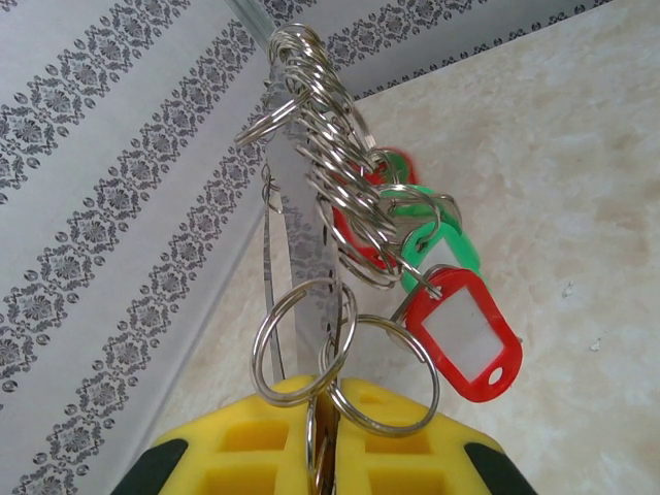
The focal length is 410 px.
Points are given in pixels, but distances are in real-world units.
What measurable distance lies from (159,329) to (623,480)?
57.0 centimetres

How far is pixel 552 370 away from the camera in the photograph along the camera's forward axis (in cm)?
30.8

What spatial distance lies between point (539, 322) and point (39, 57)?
26.38 inches

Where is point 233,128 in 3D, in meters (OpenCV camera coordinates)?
(-0.167, -0.229, 0.756)

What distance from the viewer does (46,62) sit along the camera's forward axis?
1.765ft

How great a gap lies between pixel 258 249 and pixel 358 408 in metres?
0.613

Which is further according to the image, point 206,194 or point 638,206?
point 206,194

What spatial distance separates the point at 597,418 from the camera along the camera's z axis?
0.900 ft

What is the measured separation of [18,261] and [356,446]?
0.575m

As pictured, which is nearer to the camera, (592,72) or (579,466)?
(579,466)

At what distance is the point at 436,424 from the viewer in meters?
0.071

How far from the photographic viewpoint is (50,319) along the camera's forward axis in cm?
51.2

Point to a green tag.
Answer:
(442, 251)

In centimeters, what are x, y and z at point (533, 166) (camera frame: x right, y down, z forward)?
(22.8, -9.1, 43.7)

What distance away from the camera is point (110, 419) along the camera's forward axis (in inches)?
21.77

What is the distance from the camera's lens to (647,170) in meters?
0.358

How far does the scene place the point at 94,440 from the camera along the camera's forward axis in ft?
1.756

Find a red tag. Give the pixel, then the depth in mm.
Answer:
[464,341], 99 mm
